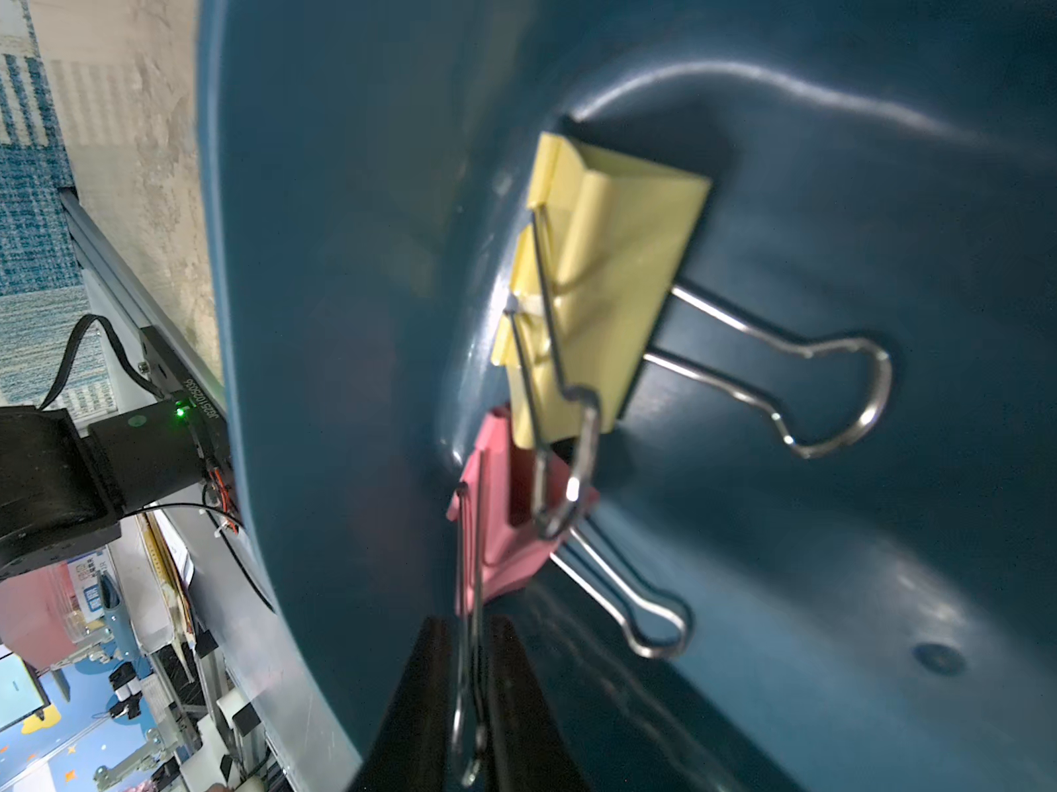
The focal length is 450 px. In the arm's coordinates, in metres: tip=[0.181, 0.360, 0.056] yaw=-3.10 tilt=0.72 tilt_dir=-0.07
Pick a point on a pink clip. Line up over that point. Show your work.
Pink clip: pixel (497, 470)
Going straight down, the gripper lands at: (549, 561)
Error right in the image ≈ -0.011 m
Error up in the image ≈ 0.026 m
Image right, in the arm's axes = (cos(yaw), sin(yaw)) = (cos(-3.10), sin(-3.10)) = (-0.999, -0.042)
Image up, in the arm's axes = (-sin(yaw), cos(yaw)) = (0.042, -0.999)
Move = error right × image right + error up × image up = -0.011 × (-0.999, -0.042) + 0.026 × (0.042, -0.999) = (0.012, -0.026) m
New position = tip + move = (0.181, 0.360) + (0.012, -0.026) = (0.193, 0.334) m
Distance to move = √(0.012² + (-0.026)²) = 0.029 m
Lined up before moving (within 0.02 m)? 0.029 ≥ 0.02, so no
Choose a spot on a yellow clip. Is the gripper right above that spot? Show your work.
Yellow clip: pixel (621, 205)
Going straight down, the gripper lands at: (549, 561)
Error right in the image ≈ 0.014 m
Error up in the image ≈ 0.081 m
Image right, in the arm's axes = (cos(yaw), sin(yaw)) = (cos(-3.10), sin(-3.10)) = (-0.999, -0.042)
Image up, in the arm's axes = (-sin(yaw), cos(yaw)) = (0.042, -0.999)
Move = error right × image right + error up × image up = 0.014 × (-0.999, -0.042) + 0.081 × (0.042, -0.999) = (-0.011, -0.082) m
New position = tip + move = (0.181, 0.360) + (-0.011, -0.082) = (0.170, 0.278) m
Distance to move = √((-0.011)² + (-0.082)²) = 0.083 m
Lined up (within 0.02 m)? 0.083 ≥ 0.02, so no
